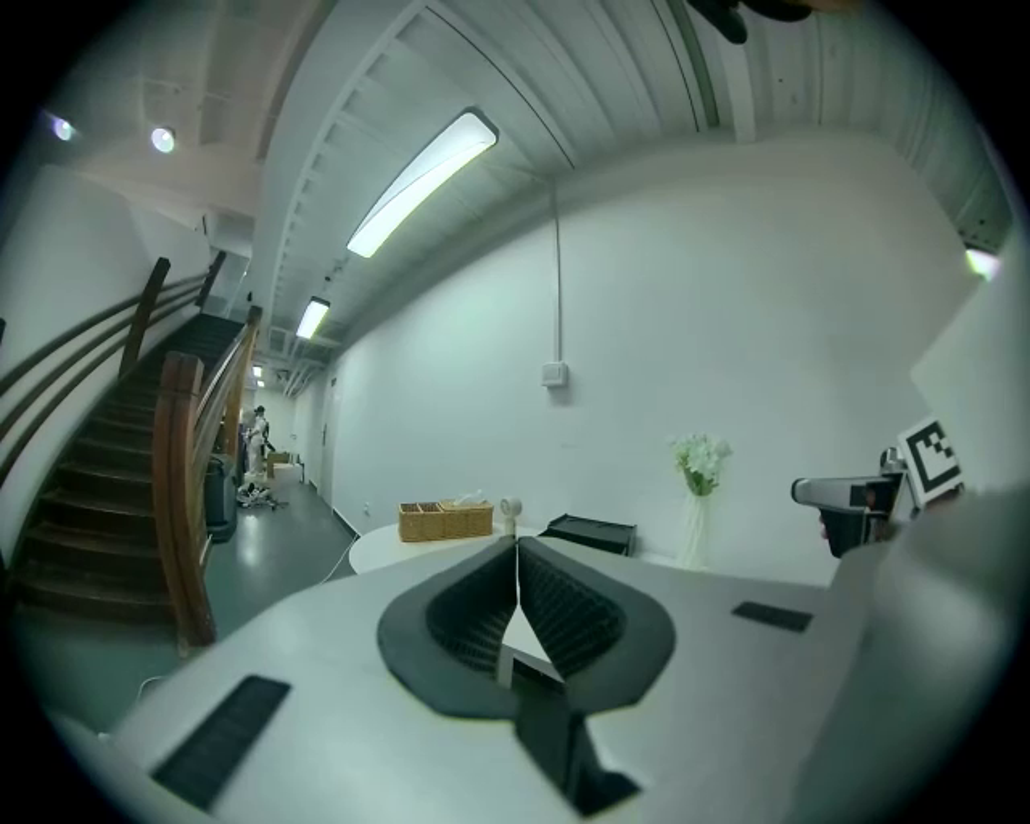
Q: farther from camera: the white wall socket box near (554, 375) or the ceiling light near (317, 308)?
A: The ceiling light
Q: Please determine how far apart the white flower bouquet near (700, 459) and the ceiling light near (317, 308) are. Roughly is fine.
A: 3345 mm
